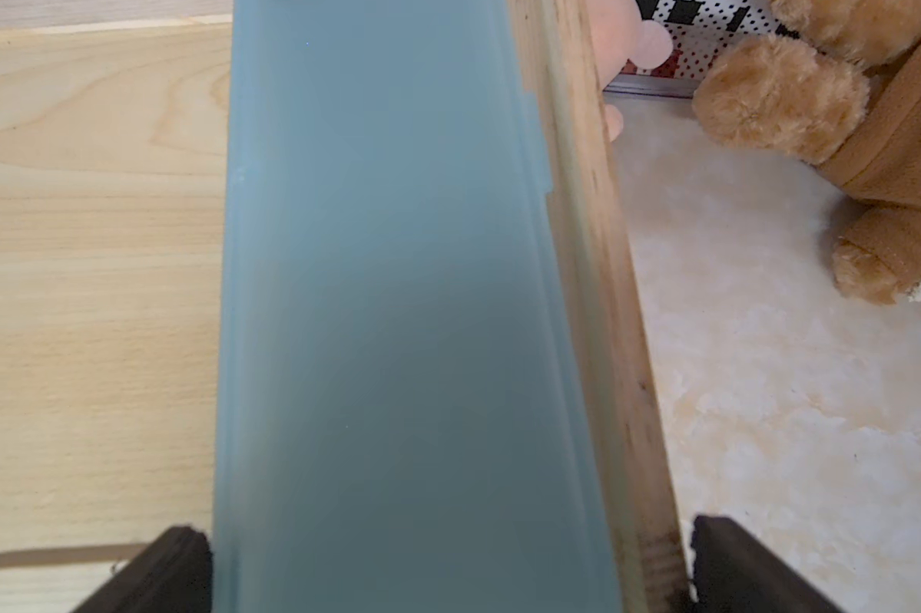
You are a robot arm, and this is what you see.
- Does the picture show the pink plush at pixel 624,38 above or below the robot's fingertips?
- above
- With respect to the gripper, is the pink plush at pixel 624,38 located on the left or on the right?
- right
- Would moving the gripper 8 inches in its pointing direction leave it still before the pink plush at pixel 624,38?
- yes
